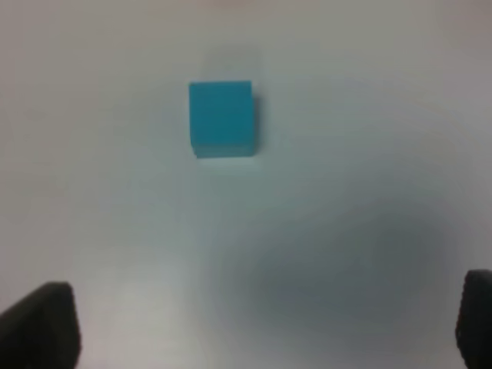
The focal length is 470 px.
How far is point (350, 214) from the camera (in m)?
0.336
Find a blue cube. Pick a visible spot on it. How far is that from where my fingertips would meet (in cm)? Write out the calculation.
Where the fingertips would meet: at (257, 301), depth ≈ 12.0 cm
Blue cube: at (221, 105), depth ≈ 30.0 cm
Ahead = object depth - fingertip depth = 30.0 - 12.0 = 18.0 cm
Right of the fingertips ≈ -2.0 cm
Down from the fingertips ≈ -8.1 cm
Distance = sqrt(ahead^2 + right^2 + down^2) = sqrt(18.0^2 + (-2.0)^2 + (-8.1)^2) = 19.8 cm
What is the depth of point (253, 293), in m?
0.323
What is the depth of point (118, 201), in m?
0.332
